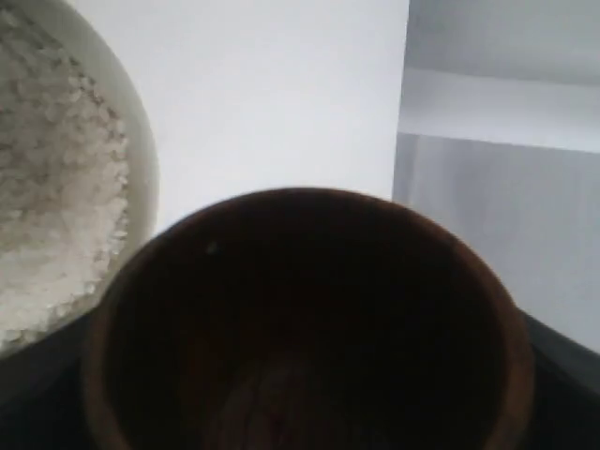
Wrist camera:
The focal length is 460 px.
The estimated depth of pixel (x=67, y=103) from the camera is 14.5cm.
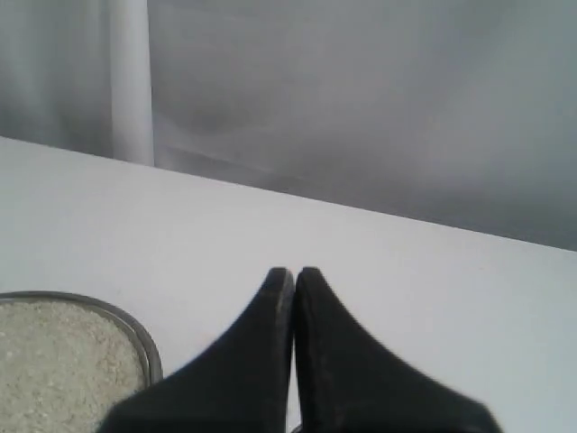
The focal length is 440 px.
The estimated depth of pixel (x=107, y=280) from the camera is 42.3cm.
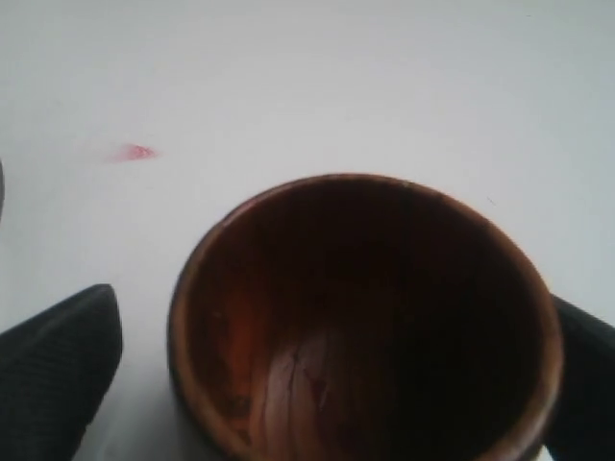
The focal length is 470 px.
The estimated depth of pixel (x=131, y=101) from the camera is 26.7cm.
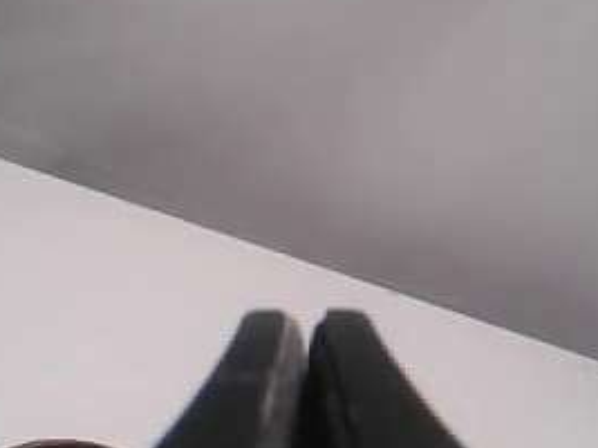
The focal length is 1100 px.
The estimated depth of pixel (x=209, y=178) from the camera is 83.1cm.
